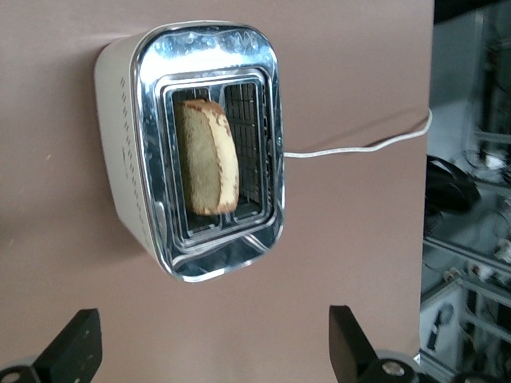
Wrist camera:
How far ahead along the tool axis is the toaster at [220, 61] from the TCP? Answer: Close to 20 centimeters.
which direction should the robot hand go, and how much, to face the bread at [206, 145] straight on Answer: About 2 centimeters left and 6 centimeters up.
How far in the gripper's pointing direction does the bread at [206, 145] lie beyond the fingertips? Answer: 19 centimeters in the pointing direction.
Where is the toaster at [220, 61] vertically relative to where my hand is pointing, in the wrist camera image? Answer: A correction of 14 centimeters up.
